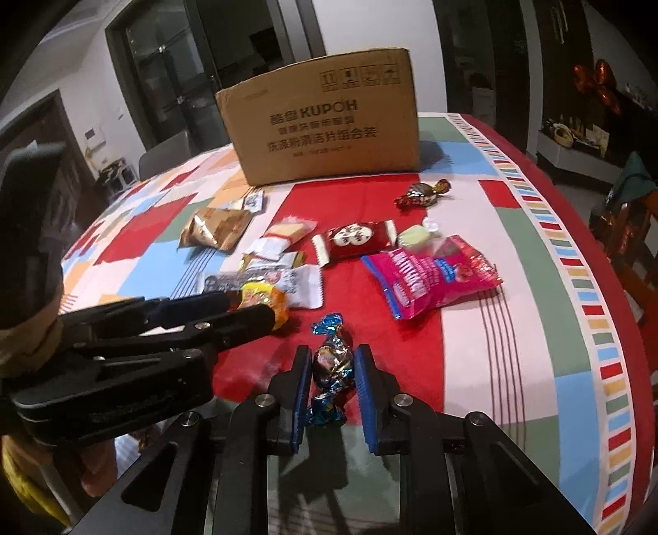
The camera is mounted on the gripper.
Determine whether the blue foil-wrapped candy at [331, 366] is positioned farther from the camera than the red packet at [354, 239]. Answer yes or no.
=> No.
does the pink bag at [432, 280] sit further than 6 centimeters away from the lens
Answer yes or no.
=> Yes.
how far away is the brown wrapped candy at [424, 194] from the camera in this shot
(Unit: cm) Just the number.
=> 21.4
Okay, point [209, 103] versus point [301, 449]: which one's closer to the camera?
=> point [301, 449]
